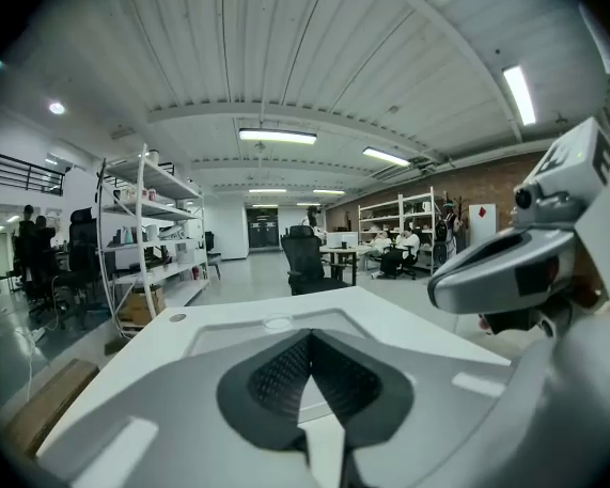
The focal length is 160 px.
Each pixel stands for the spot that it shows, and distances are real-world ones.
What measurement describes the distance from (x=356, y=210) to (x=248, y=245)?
363.9cm

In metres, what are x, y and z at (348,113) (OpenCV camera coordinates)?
(0.567, -1.773, 1.810)

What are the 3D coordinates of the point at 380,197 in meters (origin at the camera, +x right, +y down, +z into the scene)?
(2.247, -1.428, 4.439)

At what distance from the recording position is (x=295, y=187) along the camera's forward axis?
470.0 cm

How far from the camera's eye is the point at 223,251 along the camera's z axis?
512.3cm

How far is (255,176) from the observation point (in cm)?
414.4

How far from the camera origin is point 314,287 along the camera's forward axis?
138.2cm

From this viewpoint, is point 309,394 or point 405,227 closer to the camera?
point 309,394

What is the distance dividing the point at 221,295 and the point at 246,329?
7.791 ft

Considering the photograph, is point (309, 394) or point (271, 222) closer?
point (309, 394)

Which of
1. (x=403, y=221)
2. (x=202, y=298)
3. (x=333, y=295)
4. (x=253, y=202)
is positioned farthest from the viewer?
(x=253, y=202)

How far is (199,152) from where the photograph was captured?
2.535 meters

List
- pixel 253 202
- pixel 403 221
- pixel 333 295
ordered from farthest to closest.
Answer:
1. pixel 253 202
2. pixel 403 221
3. pixel 333 295

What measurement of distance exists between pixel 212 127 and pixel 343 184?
3693mm

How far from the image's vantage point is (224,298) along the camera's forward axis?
84.91 inches

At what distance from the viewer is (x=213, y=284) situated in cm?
275.8

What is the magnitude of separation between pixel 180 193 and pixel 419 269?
4.637 meters

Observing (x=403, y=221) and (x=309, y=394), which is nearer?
(x=309, y=394)

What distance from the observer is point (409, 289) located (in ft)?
6.815

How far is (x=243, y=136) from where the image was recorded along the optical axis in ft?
5.921

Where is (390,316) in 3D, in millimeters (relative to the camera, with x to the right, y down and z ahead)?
(209, 178, 342)

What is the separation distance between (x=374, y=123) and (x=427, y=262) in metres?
2.798

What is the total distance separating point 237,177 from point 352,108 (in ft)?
11.203
